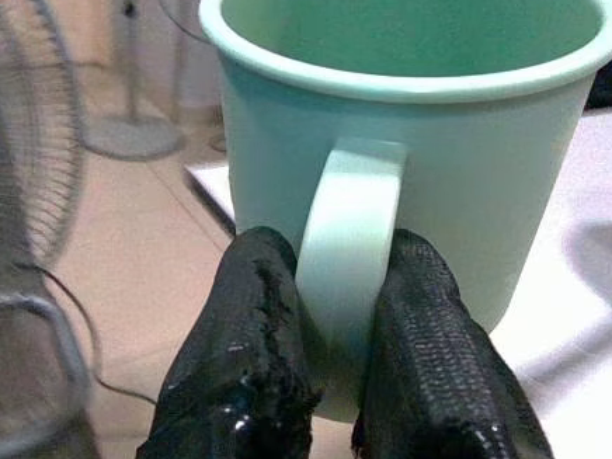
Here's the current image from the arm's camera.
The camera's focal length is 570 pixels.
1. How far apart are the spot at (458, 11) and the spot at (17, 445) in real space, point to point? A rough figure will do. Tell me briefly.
The distance of the spot at (458, 11) from the spot at (17, 445) is about 50 cm.
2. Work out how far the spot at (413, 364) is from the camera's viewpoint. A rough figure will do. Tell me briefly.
Along the camera's viewing axis, the spot at (413, 364) is 6 cm out.
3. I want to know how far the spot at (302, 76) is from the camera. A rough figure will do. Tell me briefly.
Seen from the camera, the spot at (302, 76) lies at a depth of 8 cm.
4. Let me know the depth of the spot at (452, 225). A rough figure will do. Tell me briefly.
The spot at (452, 225) is at a depth of 10 cm.
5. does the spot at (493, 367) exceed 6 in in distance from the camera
No.
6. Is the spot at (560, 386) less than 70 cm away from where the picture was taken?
Yes.
